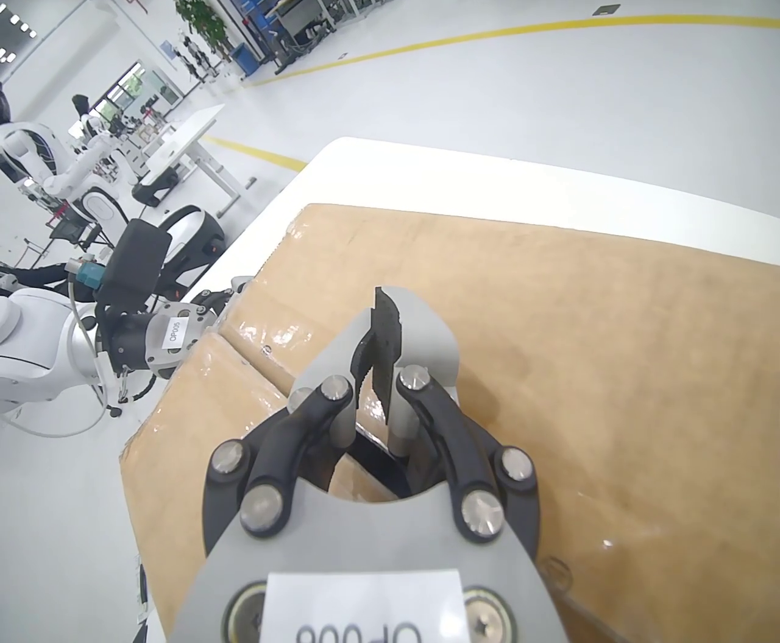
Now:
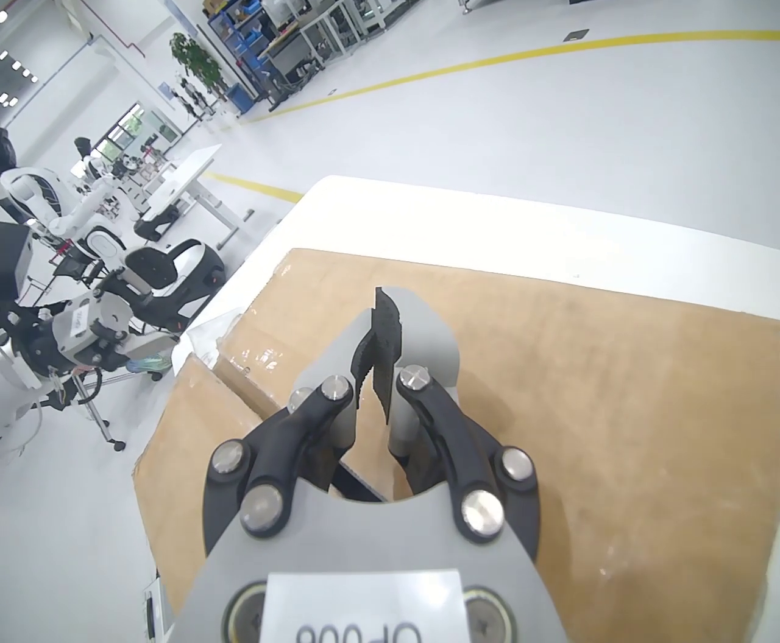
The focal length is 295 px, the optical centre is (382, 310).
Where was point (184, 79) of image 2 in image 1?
[187, 37]
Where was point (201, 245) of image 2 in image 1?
[201, 211]
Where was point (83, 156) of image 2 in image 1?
[80, 114]
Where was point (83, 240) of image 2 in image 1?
[78, 201]
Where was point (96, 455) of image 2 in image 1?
[92, 422]
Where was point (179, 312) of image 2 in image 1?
[177, 280]
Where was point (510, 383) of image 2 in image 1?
[634, 380]
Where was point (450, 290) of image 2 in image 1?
[530, 254]
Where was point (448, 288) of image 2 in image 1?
[528, 252]
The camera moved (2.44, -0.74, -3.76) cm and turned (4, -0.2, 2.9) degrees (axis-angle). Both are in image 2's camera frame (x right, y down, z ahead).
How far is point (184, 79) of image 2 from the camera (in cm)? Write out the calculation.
Same point in image 1: (187, 37)
Lens distortion: too large to triangulate
Estimated depth ≈ 468.4 cm
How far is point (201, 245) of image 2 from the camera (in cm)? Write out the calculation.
Same point in image 1: (201, 211)
Lens distortion: small
With the camera's turn undone = (201, 211) rotated by (-4, 0.2, -2.9) degrees = (202, 243)
Parallax in y = 243 - 245 = -2 px, too small to triangulate
Estimated depth ≈ 199.3 cm
